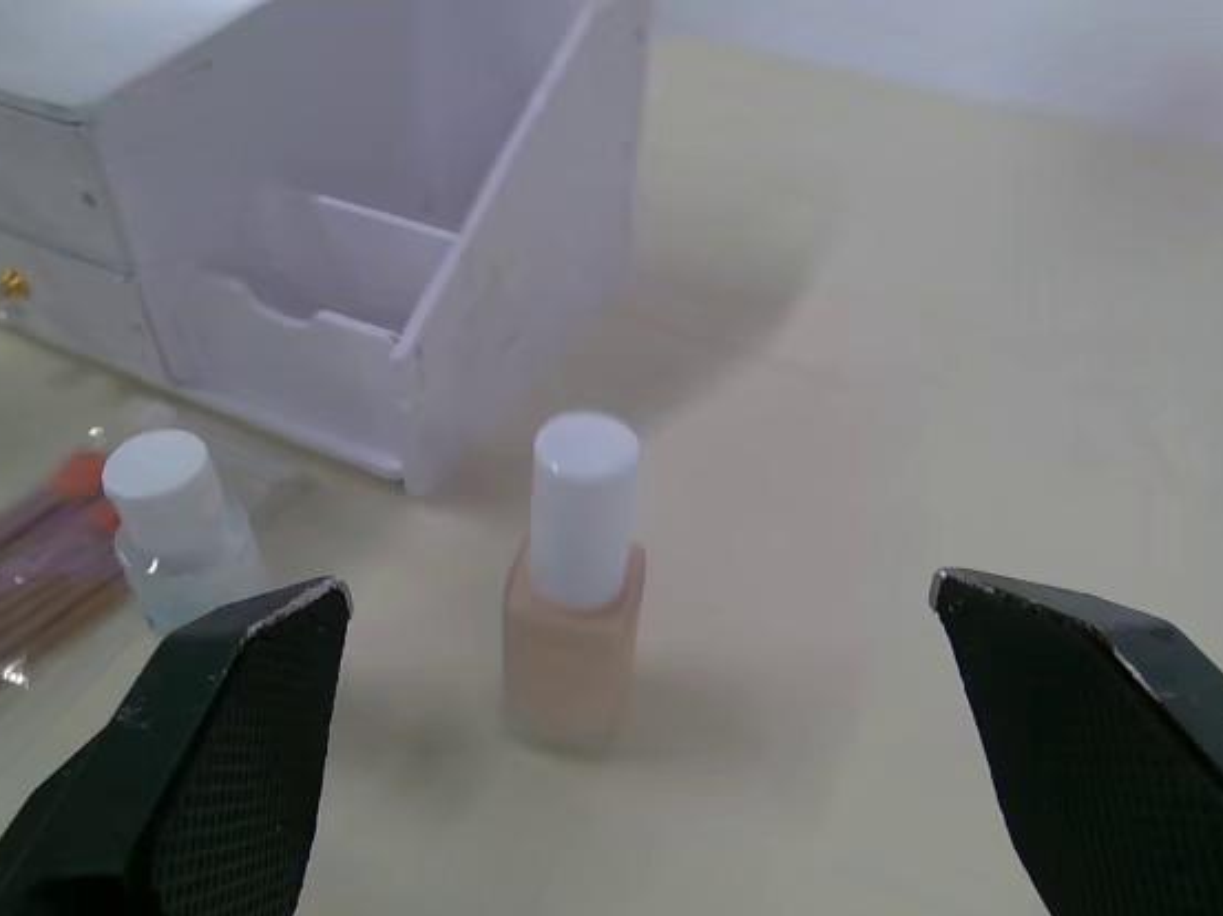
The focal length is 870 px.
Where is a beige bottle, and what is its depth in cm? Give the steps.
Location: (578, 574)
Edges: (512, 573), (642, 590)
Size in pixels = sqrt((642 - 512)**2 + (590 - 573)**2) = 131 px
Real size ~ 3.3 cm
Distance from the camera = focal length * real size / size in pixels = 870 * 3.3 / 131 = 21.9 cm
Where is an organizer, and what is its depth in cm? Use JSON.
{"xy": [332, 220], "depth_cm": 33.3}
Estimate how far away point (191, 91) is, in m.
0.299
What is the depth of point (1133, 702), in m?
0.067
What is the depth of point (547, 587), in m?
0.212
